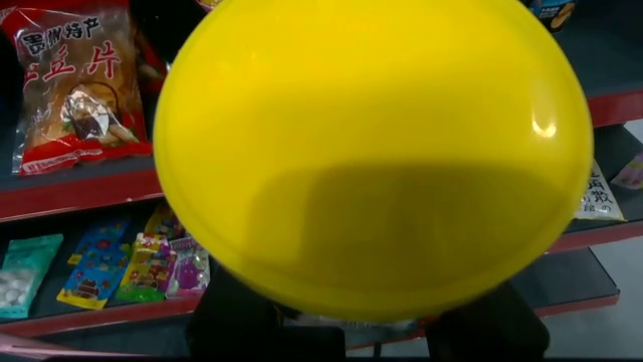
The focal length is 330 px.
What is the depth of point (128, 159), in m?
0.409
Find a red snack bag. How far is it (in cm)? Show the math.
Position in the image: (81, 125)
Opposite edges: (25, 86), (136, 76)
Apparent size = √((136 − 25)² + (86 − 76)²) = 111 px
Real size ≈ 14.0 cm
Depth = focal length × real size / apparent size = 330 × 14.0 / 111 = 41.6 cm
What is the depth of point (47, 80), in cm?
41.5
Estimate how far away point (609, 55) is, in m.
0.441
